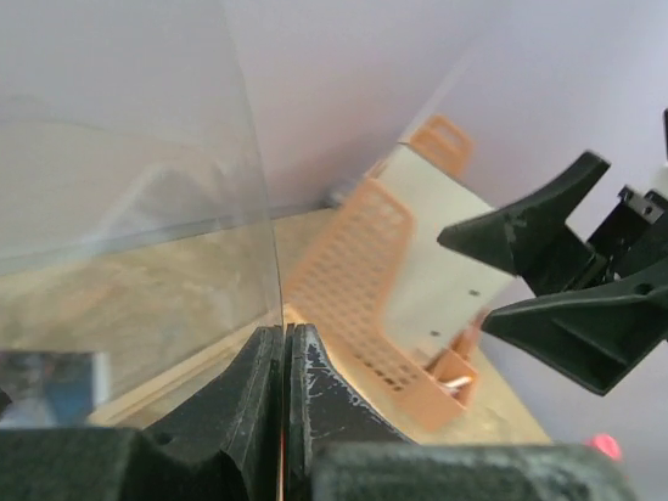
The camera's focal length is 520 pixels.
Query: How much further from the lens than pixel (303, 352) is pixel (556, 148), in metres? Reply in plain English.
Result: Compared with pixel (303, 352), pixel (556, 148) is farther from the lens by 0.778 m.
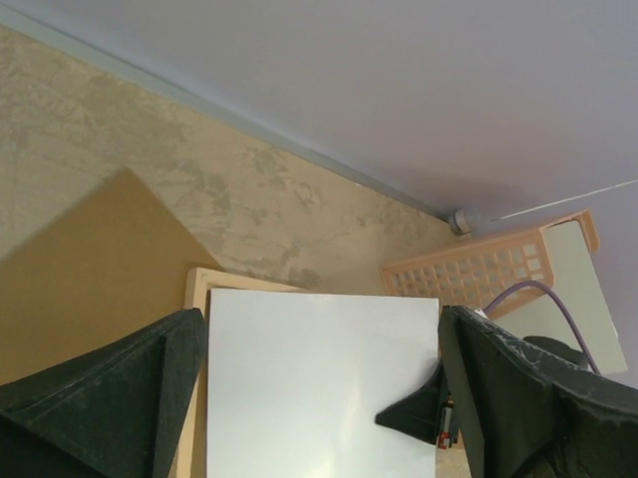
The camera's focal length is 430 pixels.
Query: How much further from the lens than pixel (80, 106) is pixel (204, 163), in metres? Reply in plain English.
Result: Compared with pixel (80, 106), pixel (204, 163) is farther from the lens by 0.087 m.
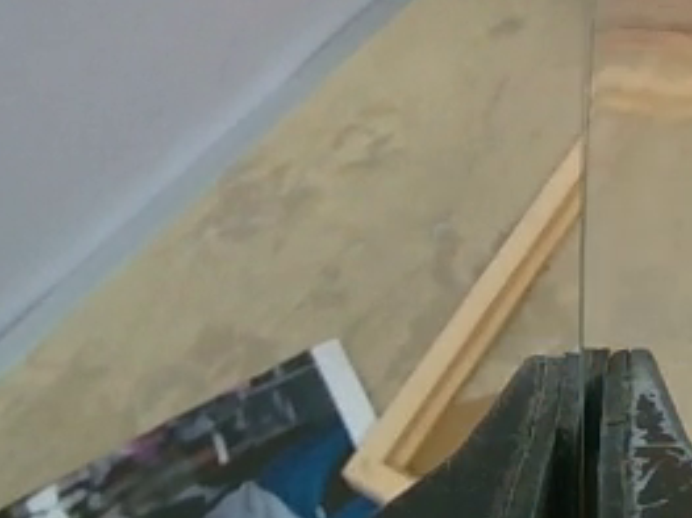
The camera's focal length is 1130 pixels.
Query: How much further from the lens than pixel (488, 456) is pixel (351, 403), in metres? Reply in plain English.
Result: Compared with pixel (488, 456), pixel (351, 403) is farther from the lens by 0.533 m.
